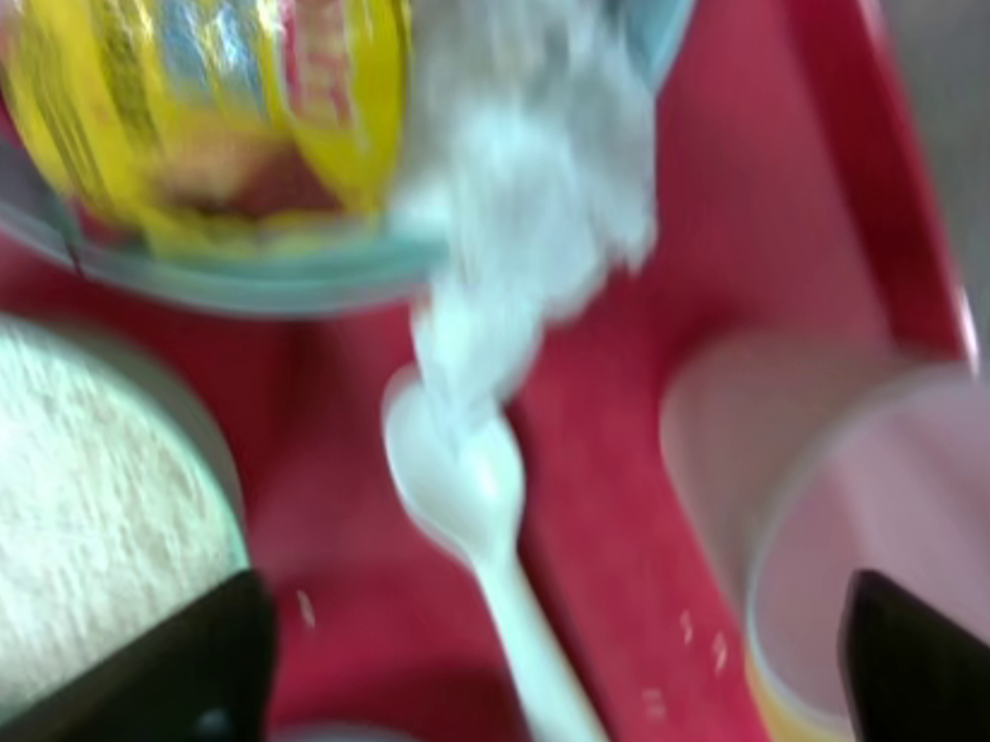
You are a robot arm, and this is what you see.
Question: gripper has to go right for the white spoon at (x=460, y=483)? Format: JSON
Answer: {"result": false}

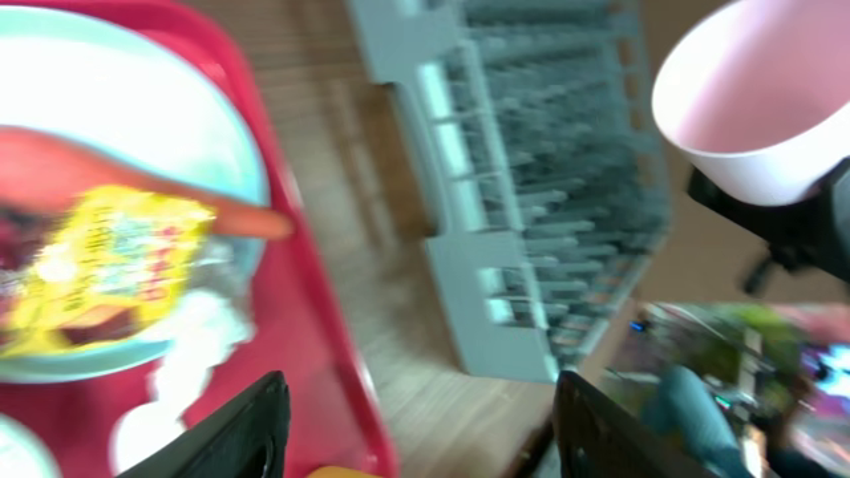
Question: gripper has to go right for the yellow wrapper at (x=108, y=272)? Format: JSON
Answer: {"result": false}

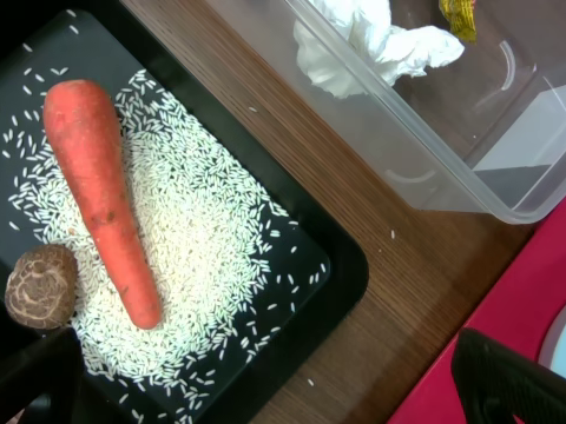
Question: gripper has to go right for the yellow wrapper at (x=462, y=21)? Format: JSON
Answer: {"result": true}

